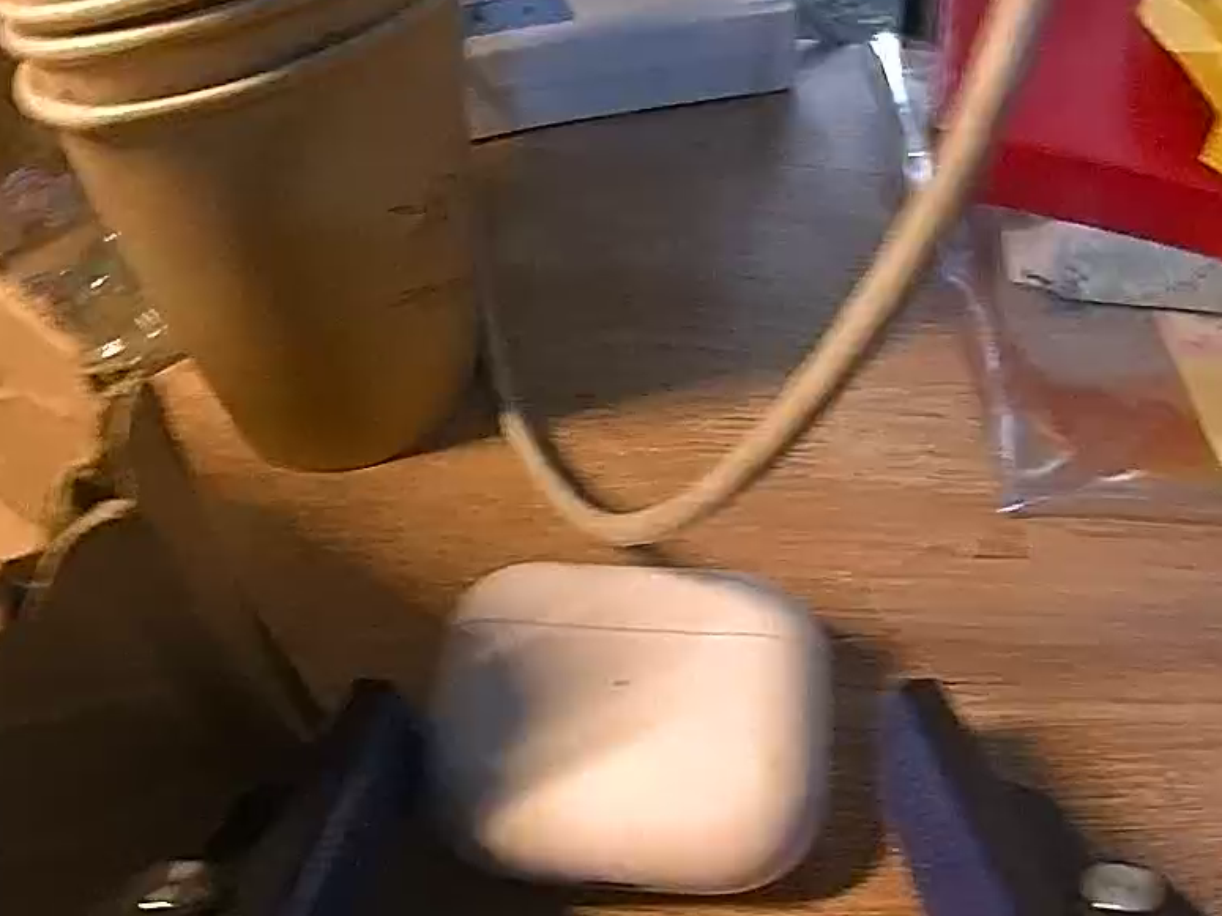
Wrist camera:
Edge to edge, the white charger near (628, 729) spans 4.9 centimetres.
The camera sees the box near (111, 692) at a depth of 8.2 centimetres.
